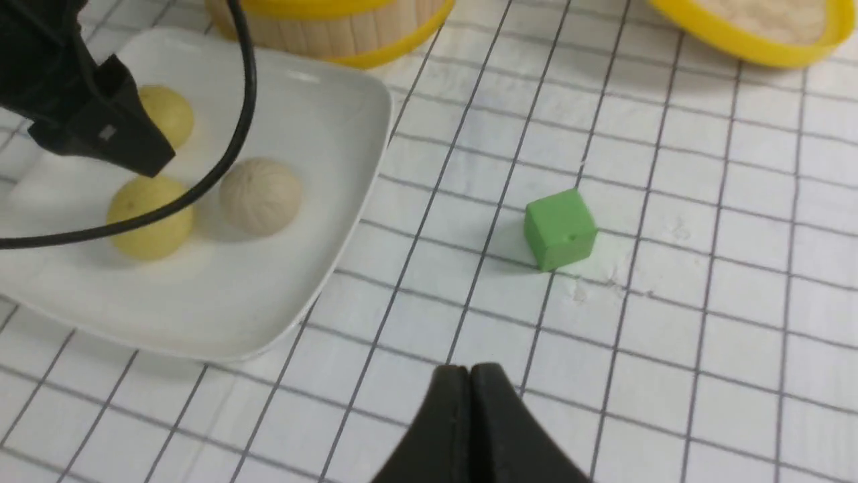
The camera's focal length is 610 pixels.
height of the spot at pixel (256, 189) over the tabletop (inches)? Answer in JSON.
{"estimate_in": 2.0}
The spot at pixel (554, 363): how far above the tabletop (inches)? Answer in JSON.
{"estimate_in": 0.0}
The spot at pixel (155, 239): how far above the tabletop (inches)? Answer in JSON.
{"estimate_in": 1.6}
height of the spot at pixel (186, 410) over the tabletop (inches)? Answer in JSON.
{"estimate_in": 0.0}
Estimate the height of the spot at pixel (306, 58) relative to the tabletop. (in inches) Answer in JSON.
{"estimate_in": 1.1}
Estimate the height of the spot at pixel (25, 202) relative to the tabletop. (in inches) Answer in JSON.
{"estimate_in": 0.8}
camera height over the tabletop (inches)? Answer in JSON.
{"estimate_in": 14.1}
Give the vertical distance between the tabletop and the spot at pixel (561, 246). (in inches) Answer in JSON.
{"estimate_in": 1.2}
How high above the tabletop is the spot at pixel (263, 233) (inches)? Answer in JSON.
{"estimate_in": 0.9}
